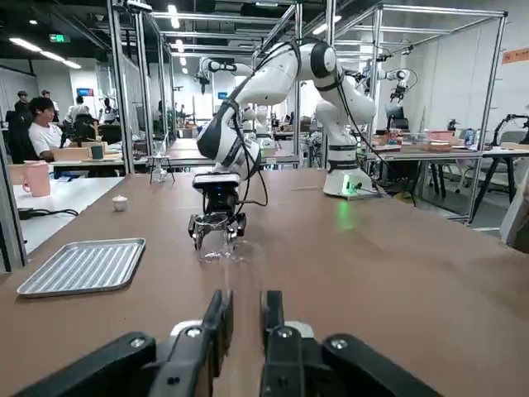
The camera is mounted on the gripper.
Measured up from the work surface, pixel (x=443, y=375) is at 0.0cm.
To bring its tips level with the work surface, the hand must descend 23.0cm.
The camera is 32.0cm above the work surface.
